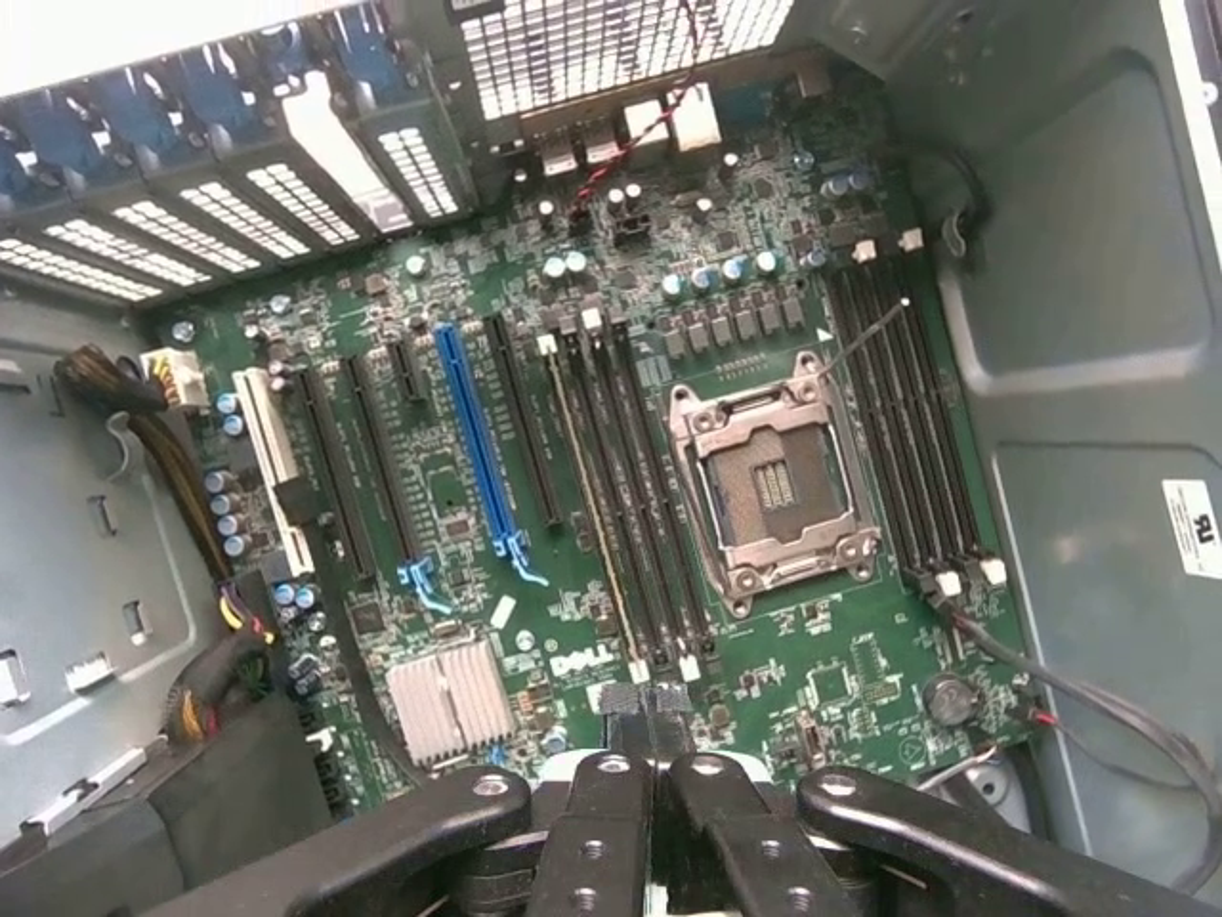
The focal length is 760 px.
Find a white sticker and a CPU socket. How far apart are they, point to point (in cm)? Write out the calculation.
White sticker: at (1194, 524), depth ~ 22.5 cm
CPU socket: at (770, 467), depth ~ 32.4 cm
Gap in the image plane ~ 10.9 cm
Depth gap = 32.4 - 22.5 = 9.9 cm
Straight-line distance = sqrt(gap in the image plane**2 + depth gap**2) = sqrt(10.9**2 + 9.9**2) = 14.7 cm
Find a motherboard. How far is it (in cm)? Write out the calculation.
Location: (638, 434)
Opposite edges: (278, 608), (958, 392)
Size in pixels = sqrt((958 - 278)**2 + (608 - 392)**2) = 713 px
Actual size ~ 30.7 cm
Distance = focal length * actual size / size in pixels = 760 * 30.7 / 713 = 32.7 cm
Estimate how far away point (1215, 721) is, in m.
0.24
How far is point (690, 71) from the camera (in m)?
0.28
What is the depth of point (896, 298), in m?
0.33
